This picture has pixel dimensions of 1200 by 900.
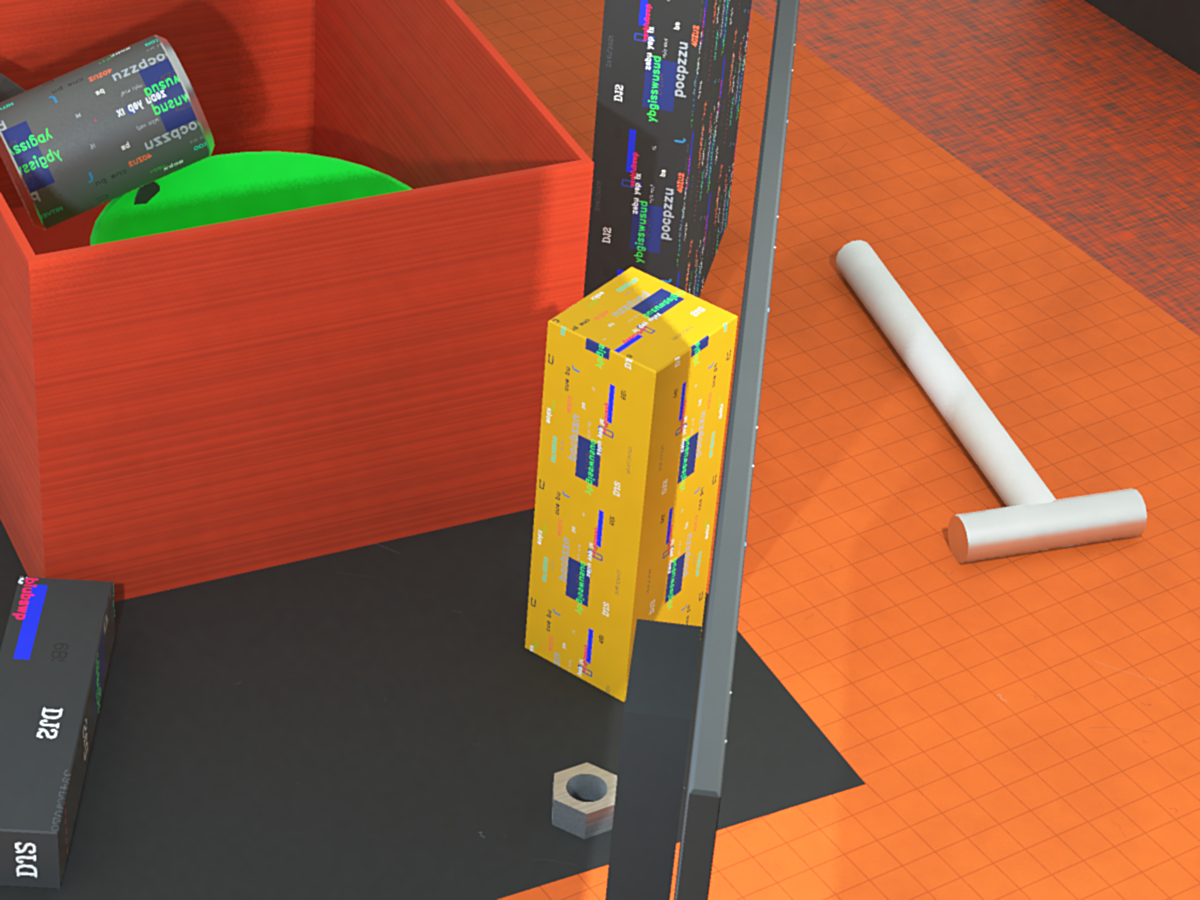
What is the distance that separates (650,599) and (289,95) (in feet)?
1.827

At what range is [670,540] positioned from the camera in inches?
58.16

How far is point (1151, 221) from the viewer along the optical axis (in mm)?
3773

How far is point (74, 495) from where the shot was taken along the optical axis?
1.498 metres

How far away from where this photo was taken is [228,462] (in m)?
1.529

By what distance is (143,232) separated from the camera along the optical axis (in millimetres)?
1687

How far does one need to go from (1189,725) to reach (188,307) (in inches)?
22.07

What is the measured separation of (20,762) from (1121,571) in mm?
621

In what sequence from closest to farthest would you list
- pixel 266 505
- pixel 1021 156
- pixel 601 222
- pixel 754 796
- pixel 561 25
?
pixel 754 796
pixel 266 505
pixel 601 222
pixel 561 25
pixel 1021 156

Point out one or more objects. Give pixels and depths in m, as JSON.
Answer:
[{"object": "box", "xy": [626, 471], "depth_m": 1.433}]

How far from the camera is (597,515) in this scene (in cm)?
146.0

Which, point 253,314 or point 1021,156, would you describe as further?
point 1021,156

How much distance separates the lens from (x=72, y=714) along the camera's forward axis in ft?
4.661

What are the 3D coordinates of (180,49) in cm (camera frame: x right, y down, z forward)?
(-26.4, -25.2, 183.9)

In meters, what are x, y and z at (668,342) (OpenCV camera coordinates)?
(0.033, -0.052, 1.412)

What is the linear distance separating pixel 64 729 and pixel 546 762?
240 mm

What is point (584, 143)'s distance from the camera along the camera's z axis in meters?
1.976

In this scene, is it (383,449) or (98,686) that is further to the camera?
(383,449)
